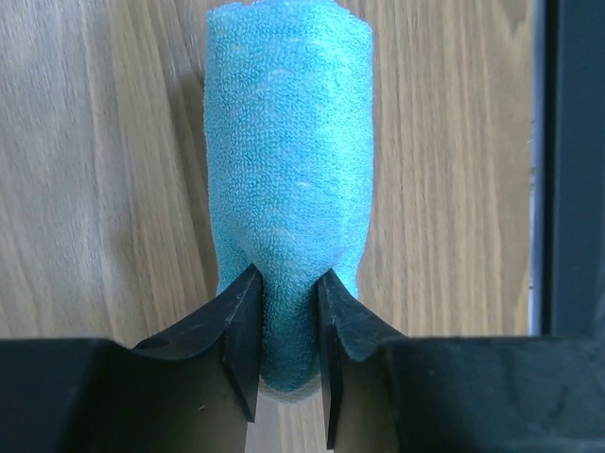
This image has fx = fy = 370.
**Question:** Is the gripper lined up with the towel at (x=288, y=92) to within 2 inches?
**Answer:** no

**Question:** How far ahead along the tool axis is the towel from the TCP?
**Answer:** I'd say 0.7 inches.

